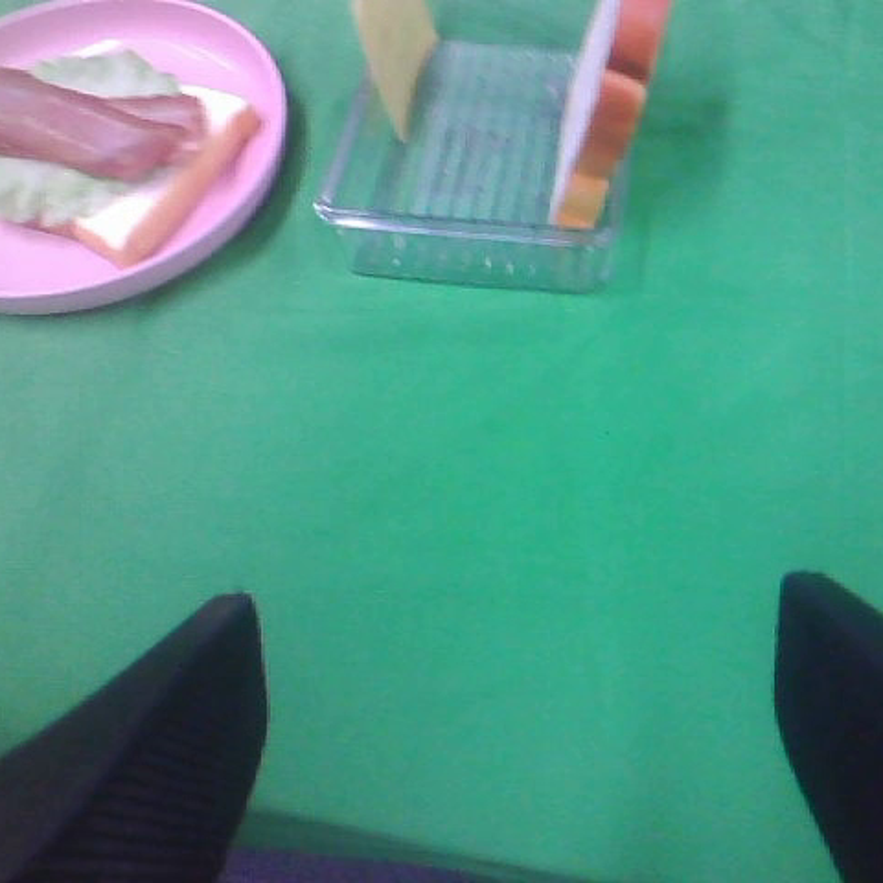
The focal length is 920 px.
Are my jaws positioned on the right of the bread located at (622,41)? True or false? False
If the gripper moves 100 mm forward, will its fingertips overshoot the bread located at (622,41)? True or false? False
